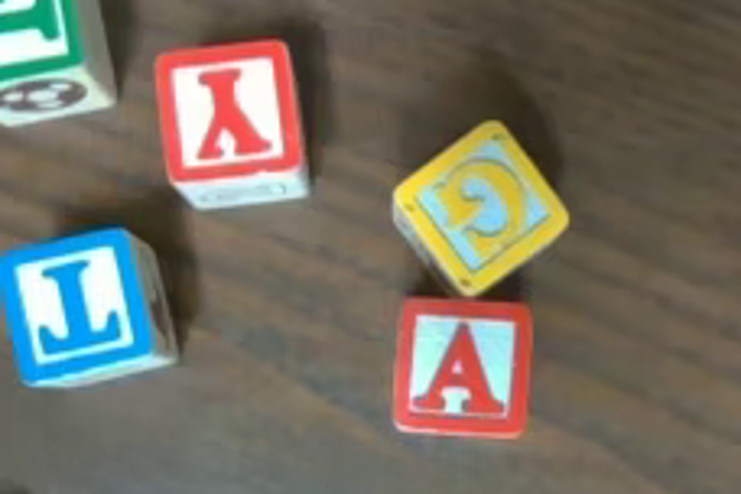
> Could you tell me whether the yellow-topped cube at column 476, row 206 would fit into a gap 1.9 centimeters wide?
no
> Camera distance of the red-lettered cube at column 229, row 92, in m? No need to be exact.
It's 0.24 meters away.
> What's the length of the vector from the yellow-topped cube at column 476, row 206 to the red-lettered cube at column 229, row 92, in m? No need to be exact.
Approximately 0.06 meters.
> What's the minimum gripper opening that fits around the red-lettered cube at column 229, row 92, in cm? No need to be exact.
Around 3 centimeters across.
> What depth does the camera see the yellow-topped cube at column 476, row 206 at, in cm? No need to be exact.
The yellow-topped cube at column 476, row 206 sits about 24 centimeters away.
